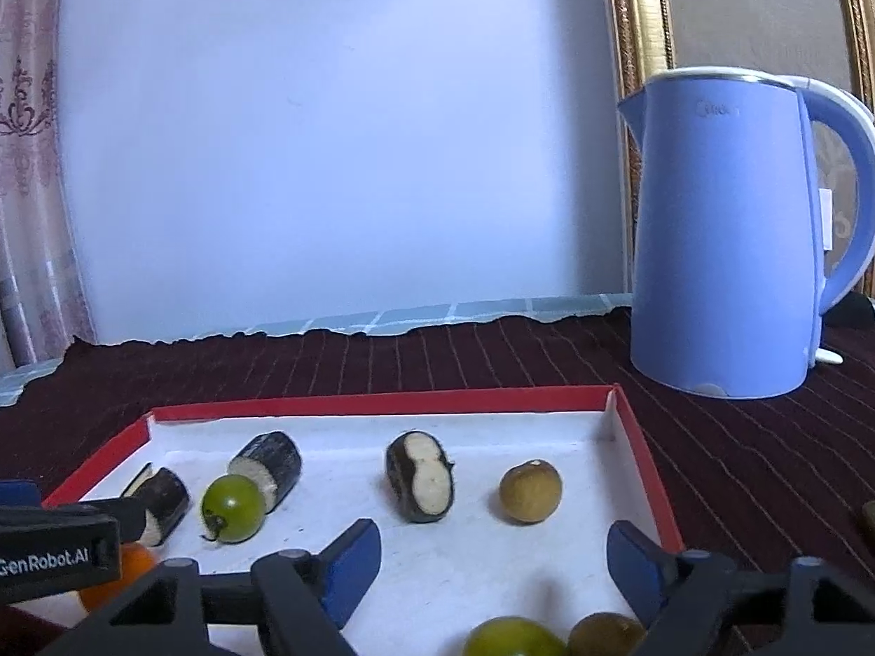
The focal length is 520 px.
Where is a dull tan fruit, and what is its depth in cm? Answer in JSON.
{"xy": [529, 486], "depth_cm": 22.5}
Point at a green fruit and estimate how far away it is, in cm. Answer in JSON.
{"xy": [232, 508], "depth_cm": 22.3}
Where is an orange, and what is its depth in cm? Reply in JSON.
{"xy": [135, 556], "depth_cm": 17.8}
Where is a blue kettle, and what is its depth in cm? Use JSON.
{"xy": [731, 287], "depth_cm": 31.9}
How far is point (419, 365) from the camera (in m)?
0.436
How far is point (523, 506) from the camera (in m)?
0.225
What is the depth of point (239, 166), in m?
0.791
